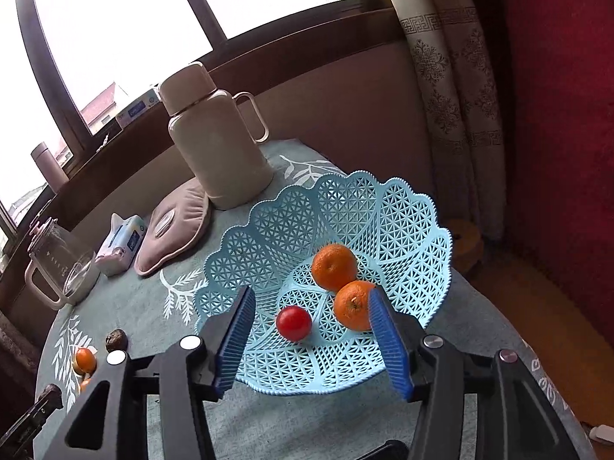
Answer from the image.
To grasp the small red tomato, the gripper must open about 0.029 meters.
The real-world distance between the pale blue lattice basket at pixel (x=402, y=219) and the small red tomato at pixel (x=294, y=322) is approximately 0.128 meters.
From where the picture was taken, the pale blue lattice basket is about 0.225 meters away.
The range from the camera to the small red tomato is 0.185 meters.
